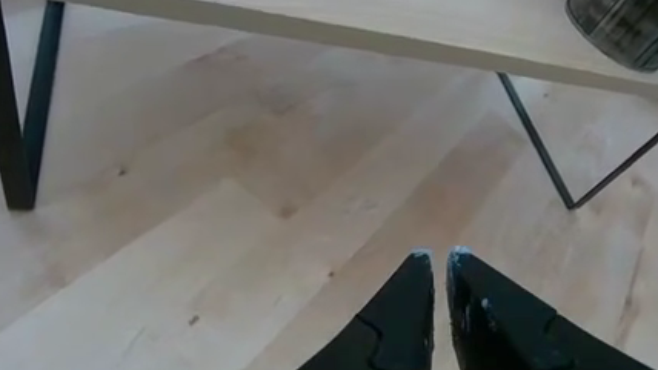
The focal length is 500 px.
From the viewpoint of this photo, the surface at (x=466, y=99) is 47cm away.
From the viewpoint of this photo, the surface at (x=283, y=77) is 40cm away.
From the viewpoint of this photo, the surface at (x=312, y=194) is 34cm away.
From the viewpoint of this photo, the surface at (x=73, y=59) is 35cm away.
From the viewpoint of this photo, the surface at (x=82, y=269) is 27cm away.
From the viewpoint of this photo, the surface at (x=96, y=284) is 27cm away.
